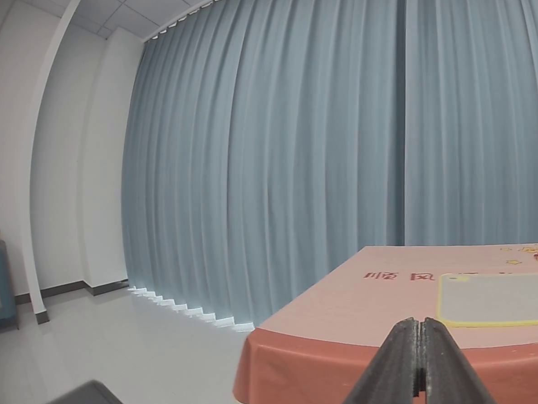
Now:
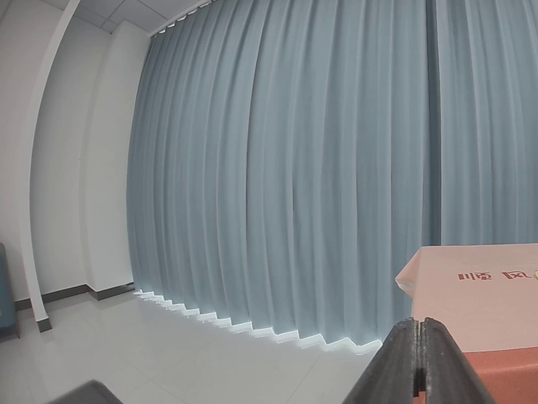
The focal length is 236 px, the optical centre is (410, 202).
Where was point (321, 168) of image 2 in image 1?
[294, 170]
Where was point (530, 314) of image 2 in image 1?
[390, 316]
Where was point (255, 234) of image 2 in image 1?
[235, 232]
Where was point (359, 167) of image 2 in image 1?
[329, 169]
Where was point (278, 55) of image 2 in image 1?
[257, 61]
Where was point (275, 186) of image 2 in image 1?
[253, 187]
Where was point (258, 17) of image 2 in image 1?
[241, 24]
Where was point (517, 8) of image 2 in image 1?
[491, 7]
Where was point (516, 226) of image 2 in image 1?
[482, 227]
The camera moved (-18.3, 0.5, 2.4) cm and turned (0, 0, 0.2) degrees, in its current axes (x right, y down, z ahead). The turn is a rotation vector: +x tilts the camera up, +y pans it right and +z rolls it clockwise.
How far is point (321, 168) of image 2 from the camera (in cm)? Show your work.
Same point in image 1: (294, 170)
Lens distortion: too large to triangulate
Depth by eye ≈ 126.9 cm
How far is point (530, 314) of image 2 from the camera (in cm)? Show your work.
Same point in image 1: (390, 316)
Lens distortion: too large to triangulate
Depth by eye ≈ 27.2 cm
